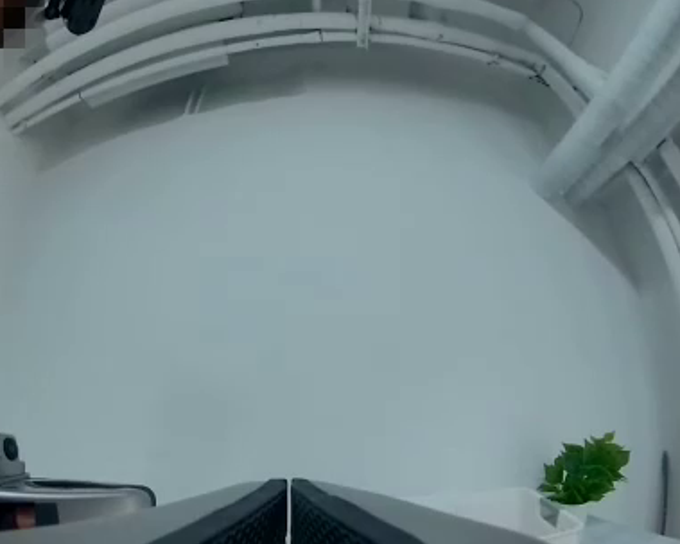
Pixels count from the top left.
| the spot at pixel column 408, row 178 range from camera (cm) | 110.3 |
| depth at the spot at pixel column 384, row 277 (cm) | 89.3 |
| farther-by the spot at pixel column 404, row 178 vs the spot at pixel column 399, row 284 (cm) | 21.3 |
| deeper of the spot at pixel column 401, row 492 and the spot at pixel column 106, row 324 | spot at pixel column 106, row 324 |
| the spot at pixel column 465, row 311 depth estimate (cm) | 86.9 |
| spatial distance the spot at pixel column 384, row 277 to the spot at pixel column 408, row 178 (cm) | 45.8 |
